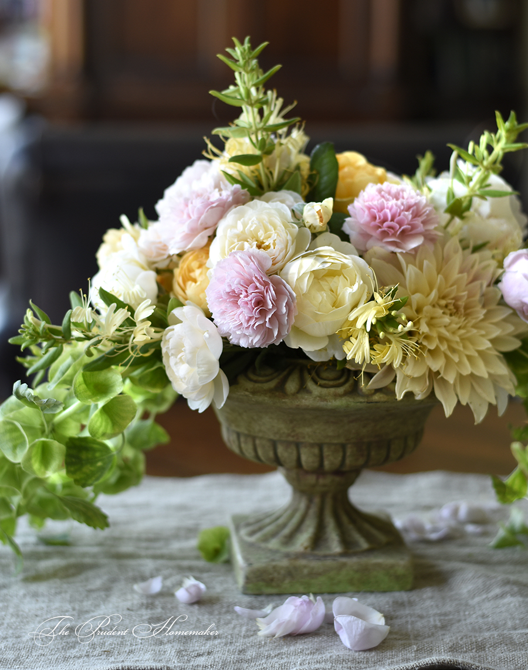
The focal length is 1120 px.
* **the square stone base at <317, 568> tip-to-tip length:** 0.139 m.
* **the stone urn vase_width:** 0.178 m.
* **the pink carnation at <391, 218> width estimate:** 0.066 m.
